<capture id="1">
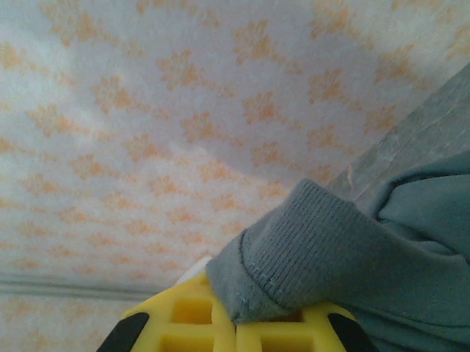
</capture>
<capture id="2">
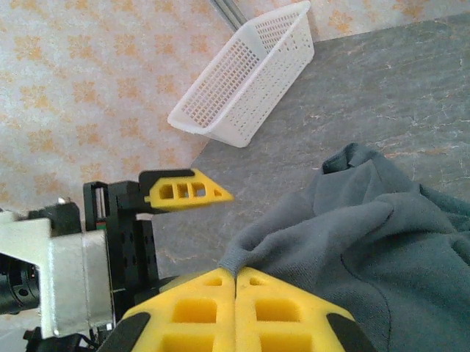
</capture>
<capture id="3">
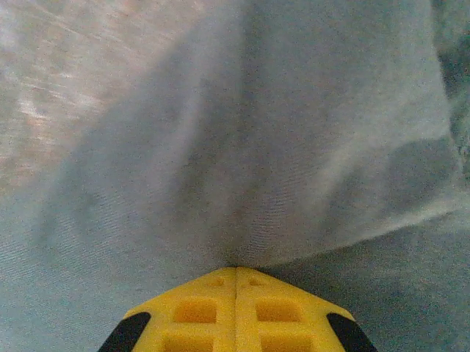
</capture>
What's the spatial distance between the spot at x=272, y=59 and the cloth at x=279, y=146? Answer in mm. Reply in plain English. Approximately 26 millimetres.
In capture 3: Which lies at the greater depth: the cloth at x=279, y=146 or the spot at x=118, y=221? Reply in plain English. The spot at x=118, y=221, by depth.
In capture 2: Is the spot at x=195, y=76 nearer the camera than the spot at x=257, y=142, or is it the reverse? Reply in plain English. Looks like the spot at x=257, y=142.
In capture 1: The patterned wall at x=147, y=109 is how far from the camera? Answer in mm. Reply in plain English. 387 millimetres, roughly.
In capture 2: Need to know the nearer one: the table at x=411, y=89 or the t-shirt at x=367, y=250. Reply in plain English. the t-shirt
